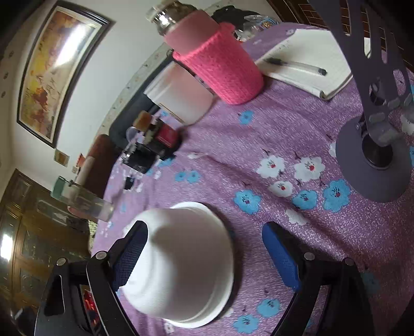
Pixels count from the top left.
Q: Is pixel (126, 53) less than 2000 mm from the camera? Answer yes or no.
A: Yes.
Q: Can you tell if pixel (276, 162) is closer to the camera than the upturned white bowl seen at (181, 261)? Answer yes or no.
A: No.
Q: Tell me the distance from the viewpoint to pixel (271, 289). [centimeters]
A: 9 cm.
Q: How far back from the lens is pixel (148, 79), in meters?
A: 1.17 m.
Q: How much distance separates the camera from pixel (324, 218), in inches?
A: 4 in.
